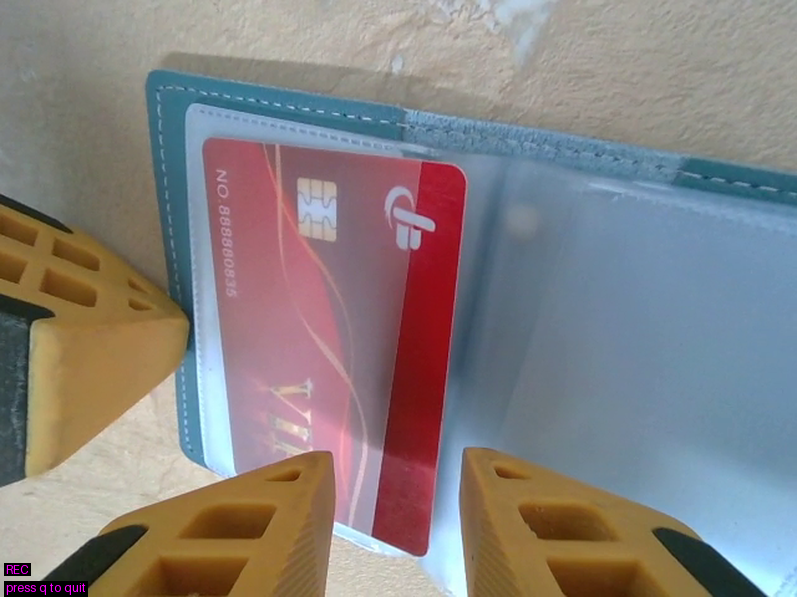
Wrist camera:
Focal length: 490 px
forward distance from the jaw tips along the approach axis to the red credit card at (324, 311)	2 centimeters.
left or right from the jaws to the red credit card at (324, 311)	Left.
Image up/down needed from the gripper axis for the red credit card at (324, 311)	Up.
